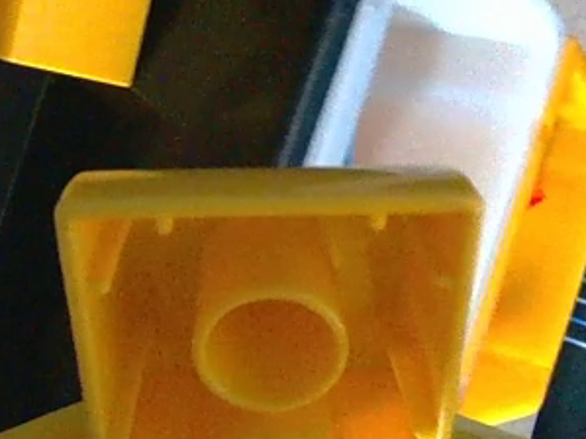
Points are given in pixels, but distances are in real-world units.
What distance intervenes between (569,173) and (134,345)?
313 millimetres

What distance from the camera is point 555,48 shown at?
245 mm

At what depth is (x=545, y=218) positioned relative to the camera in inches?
13.98

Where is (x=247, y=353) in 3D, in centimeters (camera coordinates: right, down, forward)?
(-0.4, 1.2, 7.0)

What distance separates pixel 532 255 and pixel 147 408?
30.8 cm

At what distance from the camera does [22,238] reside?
0.18 m

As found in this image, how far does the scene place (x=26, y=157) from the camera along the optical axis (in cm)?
18.6

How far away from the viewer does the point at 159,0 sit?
17.0 centimetres

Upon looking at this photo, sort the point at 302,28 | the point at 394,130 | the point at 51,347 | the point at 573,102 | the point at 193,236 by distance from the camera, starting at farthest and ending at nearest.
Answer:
the point at 573,102 > the point at 394,130 > the point at 51,347 > the point at 302,28 > the point at 193,236

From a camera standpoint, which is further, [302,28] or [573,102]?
[573,102]

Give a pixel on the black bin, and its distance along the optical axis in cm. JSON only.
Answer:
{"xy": [222, 0], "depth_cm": 16.2}

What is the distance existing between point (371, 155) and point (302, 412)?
0.675 ft

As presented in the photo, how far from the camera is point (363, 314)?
72mm

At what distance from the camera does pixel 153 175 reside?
63 mm

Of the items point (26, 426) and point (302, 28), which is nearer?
point (26, 426)

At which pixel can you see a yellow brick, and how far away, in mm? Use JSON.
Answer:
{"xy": [271, 365], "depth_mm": 70}

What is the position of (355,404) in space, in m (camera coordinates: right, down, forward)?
(0.006, 0.017, 0.074)

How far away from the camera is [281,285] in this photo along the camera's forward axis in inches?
2.48
